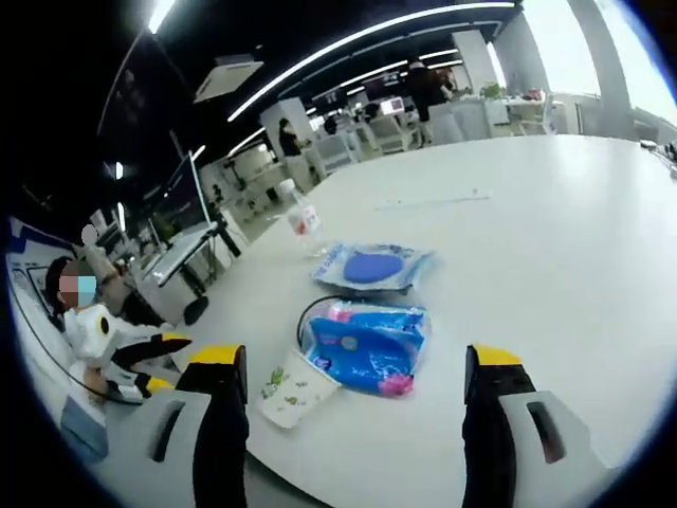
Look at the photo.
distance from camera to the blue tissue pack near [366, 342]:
0.23 m
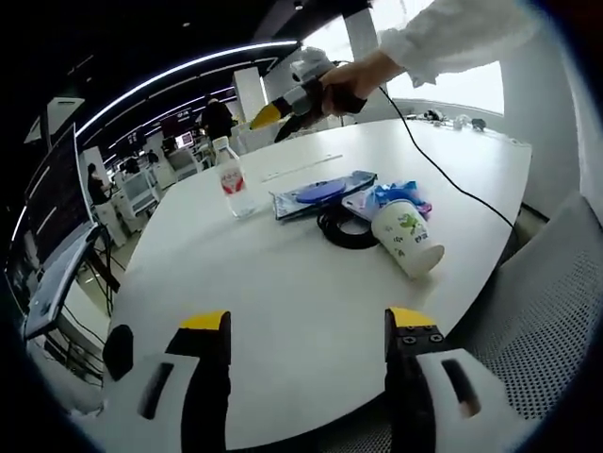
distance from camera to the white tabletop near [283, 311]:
0.21 m
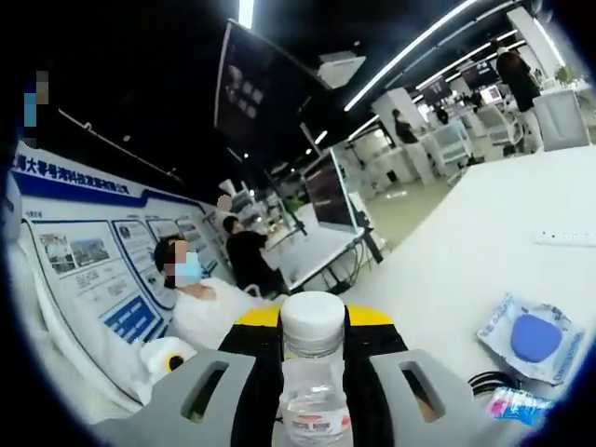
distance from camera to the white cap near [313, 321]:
0.08 m
